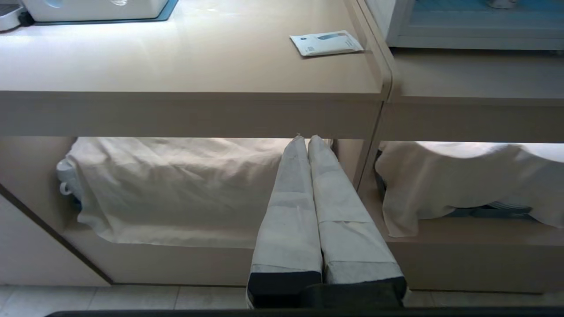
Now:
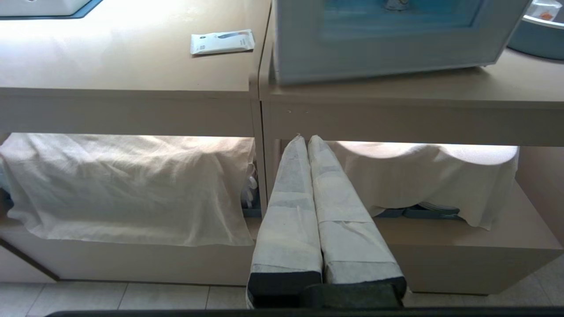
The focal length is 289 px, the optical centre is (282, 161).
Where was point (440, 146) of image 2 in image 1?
[522, 145]
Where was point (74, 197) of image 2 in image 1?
[143, 201]
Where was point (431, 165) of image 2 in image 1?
[511, 164]
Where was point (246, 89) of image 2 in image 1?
[378, 91]
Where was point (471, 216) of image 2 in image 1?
[547, 216]
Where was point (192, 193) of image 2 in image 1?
[267, 195]
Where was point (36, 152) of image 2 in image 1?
[107, 156]
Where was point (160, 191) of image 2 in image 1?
[233, 193]
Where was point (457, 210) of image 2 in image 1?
[529, 209]
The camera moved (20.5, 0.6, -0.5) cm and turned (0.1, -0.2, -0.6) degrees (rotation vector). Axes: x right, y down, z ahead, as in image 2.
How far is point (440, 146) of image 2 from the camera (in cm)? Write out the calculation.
Match in image 1: (522, 145)
Lens distortion: small
Without the rotation = (522, 145) rotated by (-0.1, 0.2, 0.6) degrees = (524, 148)
Disparity in x = 524 - 440 = 84 px
Pixels from centre = 524 - 282 = 242 px
Depth = (focal length * move right - pixels from centre * move ahead) / disparity = (289 * 20.5 - 242 * (-0.5)) / 84 = (5924.5 - (-121)) / 84 = 6045.5 / 84 = 72.0 cm
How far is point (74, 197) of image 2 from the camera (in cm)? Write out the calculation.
Match in image 1: (143, 201)
Lens distortion: small
Without the rotation = (143, 201) rotated by (-0.1, 0.2, 0.6) degrees = (144, 200)
Disparity in x = 144 - 74 = 70 px
Pixels from centre = 144 - 282 = -138 px
Depth = (focal length * move right - pixels from centre * move ahead) / disparity = (289 * 20.5 - (-138) * (-0.5)) / 70 = (5924.5 - 69) / 70 = 5855.5 / 70 = 83.7 cm
